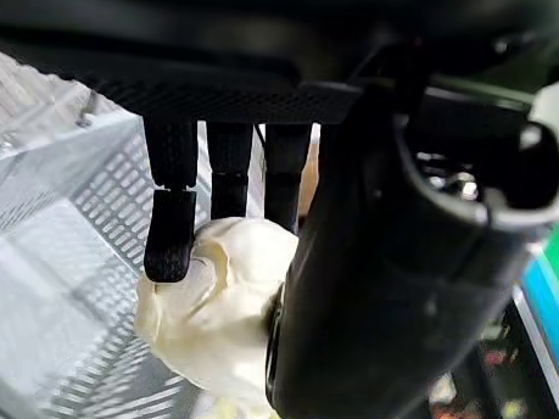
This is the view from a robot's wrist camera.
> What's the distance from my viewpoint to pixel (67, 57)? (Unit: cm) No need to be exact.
6 cm
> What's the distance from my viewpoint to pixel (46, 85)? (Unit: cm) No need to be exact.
108 cm
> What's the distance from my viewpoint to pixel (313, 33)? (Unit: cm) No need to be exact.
5 cm
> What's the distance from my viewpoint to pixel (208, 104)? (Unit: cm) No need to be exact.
8 cm
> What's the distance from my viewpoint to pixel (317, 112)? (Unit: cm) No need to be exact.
8 cm
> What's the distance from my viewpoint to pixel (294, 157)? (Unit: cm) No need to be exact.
15 cm
